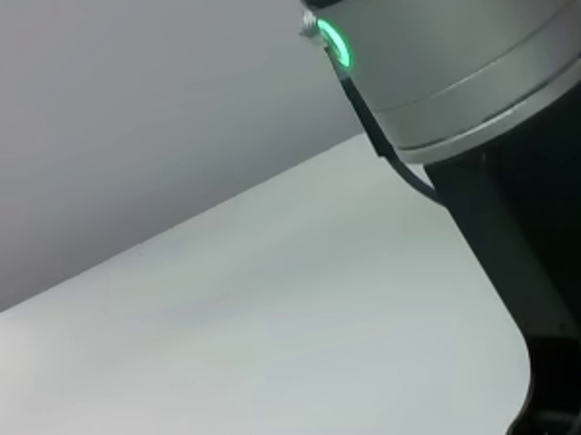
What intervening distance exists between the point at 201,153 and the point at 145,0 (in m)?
0.108

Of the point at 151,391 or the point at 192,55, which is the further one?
the point at 192,55

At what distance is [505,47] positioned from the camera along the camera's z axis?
244 mm

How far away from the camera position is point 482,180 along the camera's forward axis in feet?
0.829

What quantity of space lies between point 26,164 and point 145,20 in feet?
0.408

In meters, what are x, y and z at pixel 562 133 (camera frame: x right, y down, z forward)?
(0.059, -0.018, 0.253)

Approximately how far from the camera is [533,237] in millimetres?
254

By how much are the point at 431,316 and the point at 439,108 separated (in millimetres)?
290

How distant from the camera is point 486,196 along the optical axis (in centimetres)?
25.5

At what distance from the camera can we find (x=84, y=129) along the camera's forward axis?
0.800m

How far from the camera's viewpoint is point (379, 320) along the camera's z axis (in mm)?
547

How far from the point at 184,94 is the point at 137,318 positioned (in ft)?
0.638

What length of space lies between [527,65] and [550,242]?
0.130 feet

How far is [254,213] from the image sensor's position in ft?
2.398

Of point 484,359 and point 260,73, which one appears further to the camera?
point 260,73

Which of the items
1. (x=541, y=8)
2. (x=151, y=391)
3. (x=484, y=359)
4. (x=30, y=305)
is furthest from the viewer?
(x=30, y=305)

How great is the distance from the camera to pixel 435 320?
526 millimetres

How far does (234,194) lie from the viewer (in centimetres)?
82.6

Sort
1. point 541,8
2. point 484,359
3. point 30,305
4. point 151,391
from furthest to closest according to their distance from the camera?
point 30,305, point 151,391, point 484,359, point 541,8

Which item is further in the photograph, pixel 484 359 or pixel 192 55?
pixel 192 55

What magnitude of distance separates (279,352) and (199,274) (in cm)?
13.3

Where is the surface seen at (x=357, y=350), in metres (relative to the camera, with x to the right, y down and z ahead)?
(0.030, 0.060, 0.533)

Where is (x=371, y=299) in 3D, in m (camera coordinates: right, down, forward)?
(0.039, 0.040, 0.570)
